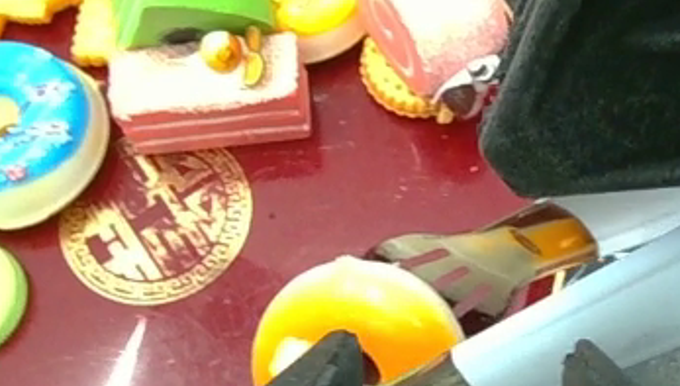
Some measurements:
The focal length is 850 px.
(1) Which lies at a shorter distance from the camera: the spot at x=577, y=20 or the spot at x=163, y=314?
Solution: spot at x=577, y=20
(2) The spot at x=651, y=100 or the spot at x=390, y=20, farther from camera?
Solution: spot at x=390, y=20
(3) Find the depth of the spot at x=637, y=69. Report lengths in cm.
Solution: 9
